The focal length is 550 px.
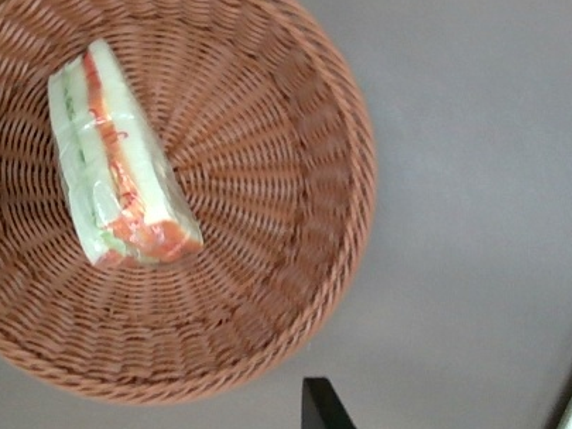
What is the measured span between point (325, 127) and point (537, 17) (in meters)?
0.181

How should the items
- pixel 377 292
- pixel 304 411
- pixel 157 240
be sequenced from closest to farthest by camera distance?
pixel 304 411 < pixel 157 240 < pixel 377 292

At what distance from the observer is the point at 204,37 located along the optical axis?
36.3cm

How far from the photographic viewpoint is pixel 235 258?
1.294 ft

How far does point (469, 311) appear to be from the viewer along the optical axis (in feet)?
1.470

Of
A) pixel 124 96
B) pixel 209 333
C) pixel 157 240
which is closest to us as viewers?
pixel 157 240

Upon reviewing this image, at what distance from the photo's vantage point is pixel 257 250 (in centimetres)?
39.7

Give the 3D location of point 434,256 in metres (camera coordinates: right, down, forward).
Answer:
(0.111, 0.031, 0.434)

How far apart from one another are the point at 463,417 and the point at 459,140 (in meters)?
0.225

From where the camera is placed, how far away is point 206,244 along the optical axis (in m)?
0.387

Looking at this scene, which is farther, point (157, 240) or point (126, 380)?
point (126, 380)

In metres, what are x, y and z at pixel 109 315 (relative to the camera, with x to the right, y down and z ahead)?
(-0.130, 0.074, 0.394)

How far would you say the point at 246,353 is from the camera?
373mm

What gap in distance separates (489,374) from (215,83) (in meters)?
0.316

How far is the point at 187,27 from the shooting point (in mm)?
361

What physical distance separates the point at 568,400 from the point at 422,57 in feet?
0.998

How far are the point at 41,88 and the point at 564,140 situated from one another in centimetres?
38.1

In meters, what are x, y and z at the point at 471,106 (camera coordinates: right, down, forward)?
(0.134, -0.079, 0.414)

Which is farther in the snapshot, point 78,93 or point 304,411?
point 78,93

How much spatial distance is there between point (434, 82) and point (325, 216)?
0.422 ft

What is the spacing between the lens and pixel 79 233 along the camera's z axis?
0.266 m

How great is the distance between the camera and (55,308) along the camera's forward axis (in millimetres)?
378
